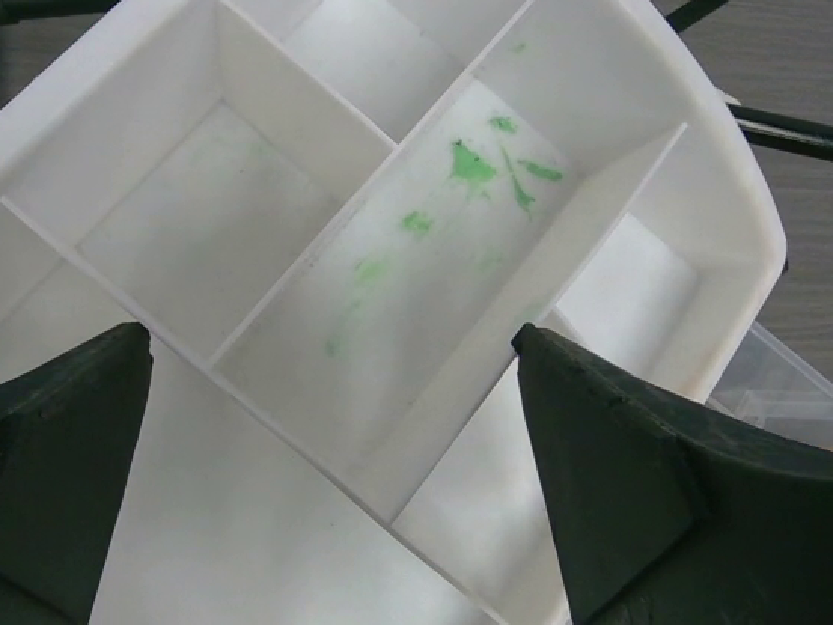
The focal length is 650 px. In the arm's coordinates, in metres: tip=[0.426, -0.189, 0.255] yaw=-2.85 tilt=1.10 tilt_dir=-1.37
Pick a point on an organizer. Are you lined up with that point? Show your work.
Organizer: at (380, 149)
Spot straight below the gripper: (312, 357)
Error right in the image ~ 0.013 m
Error up in the image ~ 0.049 m
Image right, in the arm's axes = (cos(yaw), sin(yaw)) = (cos(-2.85), sin(-2.85)) = (-0.958, -0.287)
Image up, in the arm's axes = (-sin(yaw), cos(yaw)) = (0.287, -0.958)
Move = error right * image right + error up * image up = 0.013 * (-0.958, -0.287) + 0.049 * (0.287, -0.958) = (0.002, -0.051) m
New position = tip + move = (0.426, -0.189) + (0.002, -0.051) = (0.428, -0.240) m
Distance to move = sqrt(0.002**2 + (-0.051)**2) = 0.051 m
Lined up (within 0.02 m)? 0.051 >= 0.02, so no
